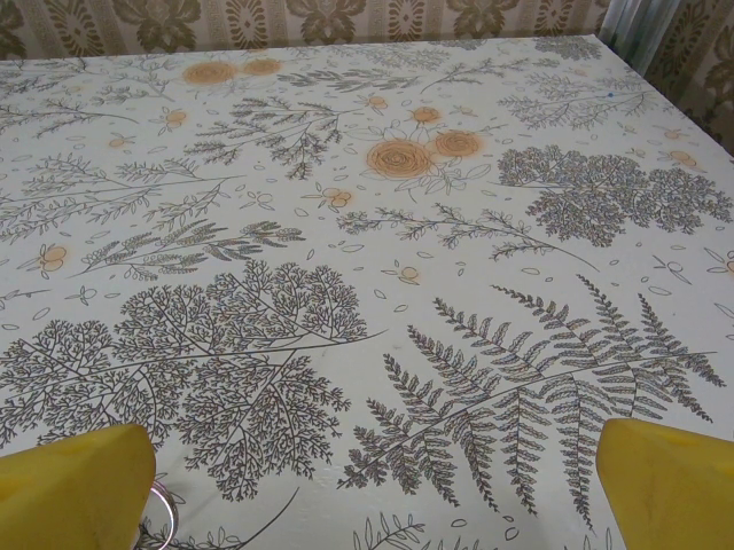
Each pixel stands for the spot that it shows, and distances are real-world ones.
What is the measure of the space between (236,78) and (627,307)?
0.309 meters

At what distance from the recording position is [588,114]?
12.50 inches

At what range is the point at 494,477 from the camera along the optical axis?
6.10 inches

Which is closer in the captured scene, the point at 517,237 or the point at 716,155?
the point at 517,237

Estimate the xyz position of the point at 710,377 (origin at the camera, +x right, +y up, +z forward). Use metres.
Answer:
(0.140, -0.042, 0.182)

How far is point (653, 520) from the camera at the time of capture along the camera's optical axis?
78 millimetres

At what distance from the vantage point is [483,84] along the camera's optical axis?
344 millimetres

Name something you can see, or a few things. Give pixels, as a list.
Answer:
- silver ring (162, 504)

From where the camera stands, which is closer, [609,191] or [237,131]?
[609,191]

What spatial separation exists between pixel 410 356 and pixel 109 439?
122 mm

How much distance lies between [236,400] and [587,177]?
0.233m

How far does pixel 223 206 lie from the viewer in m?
0.245

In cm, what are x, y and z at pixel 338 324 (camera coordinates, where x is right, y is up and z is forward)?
(-1.4, -2.2, 19.6)

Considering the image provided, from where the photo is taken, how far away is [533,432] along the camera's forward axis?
6.52 inches

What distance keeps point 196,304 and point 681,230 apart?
25.2 cm

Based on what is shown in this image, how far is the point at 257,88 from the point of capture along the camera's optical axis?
33.2 centimetres

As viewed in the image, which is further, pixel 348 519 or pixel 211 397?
pixel 211 397

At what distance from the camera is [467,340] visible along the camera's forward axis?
0.191 meters
